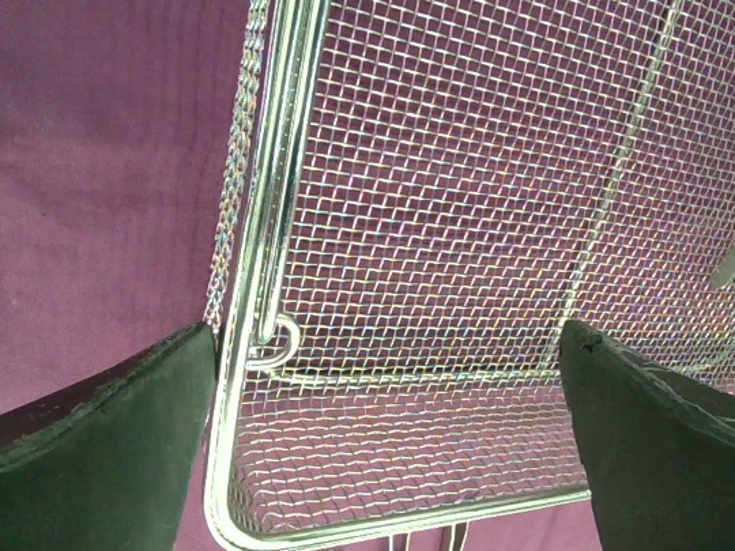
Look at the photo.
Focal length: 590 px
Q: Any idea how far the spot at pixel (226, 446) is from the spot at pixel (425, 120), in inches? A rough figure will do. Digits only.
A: 5
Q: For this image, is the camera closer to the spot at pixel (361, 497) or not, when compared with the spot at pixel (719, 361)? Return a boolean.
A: True
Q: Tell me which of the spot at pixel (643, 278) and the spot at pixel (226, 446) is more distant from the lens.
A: spot at pixel (643, 278)
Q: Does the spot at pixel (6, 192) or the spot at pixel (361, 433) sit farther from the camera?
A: spot at pixel (361, 433)
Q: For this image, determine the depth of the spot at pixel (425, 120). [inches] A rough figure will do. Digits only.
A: 8
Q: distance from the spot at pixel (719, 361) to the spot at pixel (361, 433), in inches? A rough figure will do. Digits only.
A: 10
